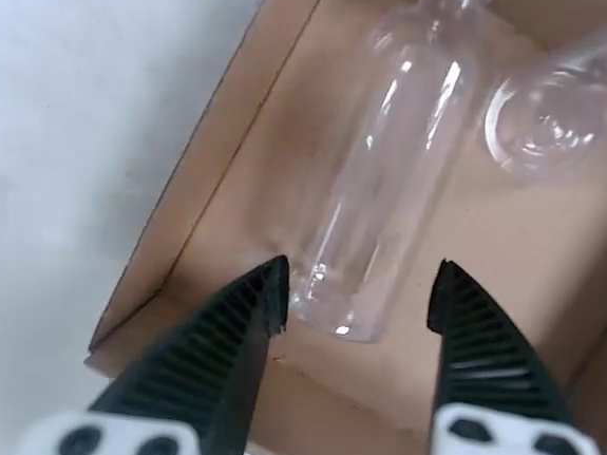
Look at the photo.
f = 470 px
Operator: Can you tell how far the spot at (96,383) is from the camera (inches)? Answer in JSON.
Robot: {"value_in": 7.2}
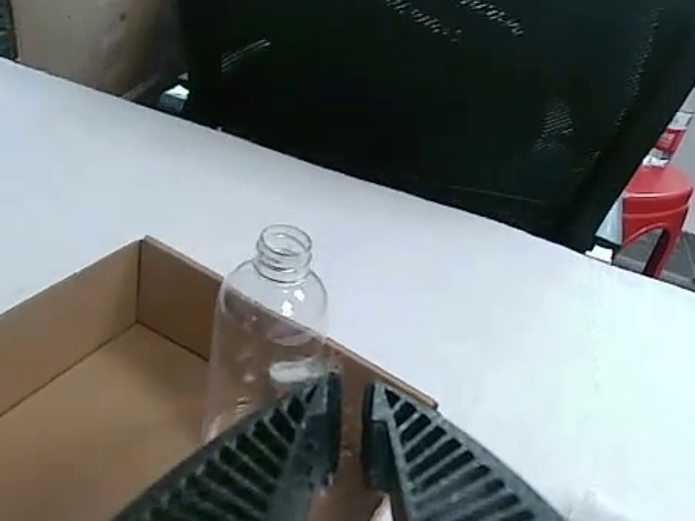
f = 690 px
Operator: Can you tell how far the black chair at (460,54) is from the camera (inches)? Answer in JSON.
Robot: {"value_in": 24.5}
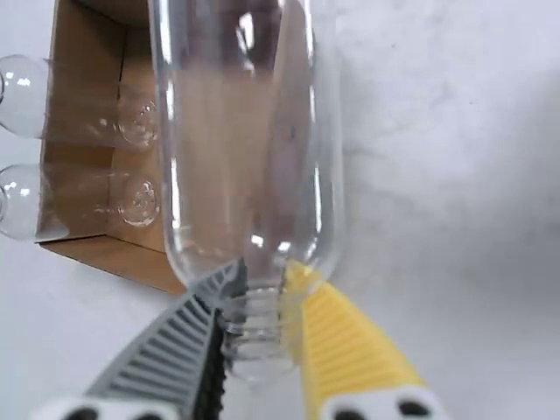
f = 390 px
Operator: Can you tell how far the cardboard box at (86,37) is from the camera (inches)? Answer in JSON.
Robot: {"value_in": 10.2}
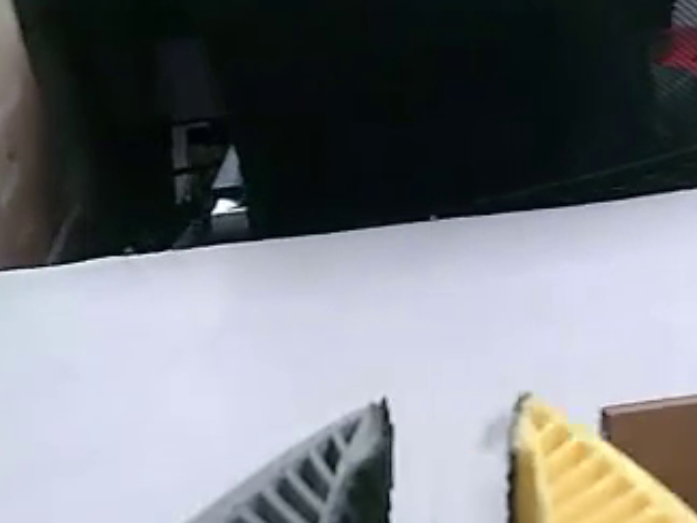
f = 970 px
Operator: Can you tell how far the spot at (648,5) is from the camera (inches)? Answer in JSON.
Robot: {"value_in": 25.5}
